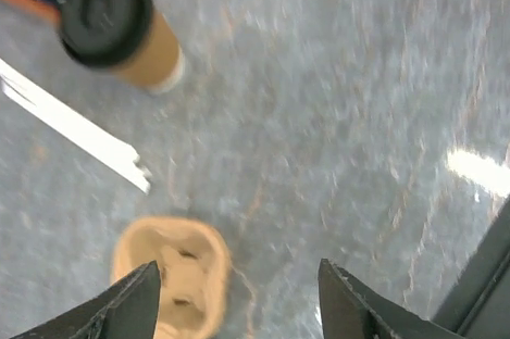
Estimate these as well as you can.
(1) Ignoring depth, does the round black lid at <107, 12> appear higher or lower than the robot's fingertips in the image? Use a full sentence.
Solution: In the image, the round black lid at <107, 12> appears higher than the robot's fingertips.
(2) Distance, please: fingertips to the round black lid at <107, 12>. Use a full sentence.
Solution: The Euclidean distance from the gripper fingertips to the round black lid at <107, 12> is 29.0 cm.
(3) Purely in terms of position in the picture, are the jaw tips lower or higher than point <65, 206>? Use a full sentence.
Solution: In the picture, the jaw tips appear lower than point <65, 206>.
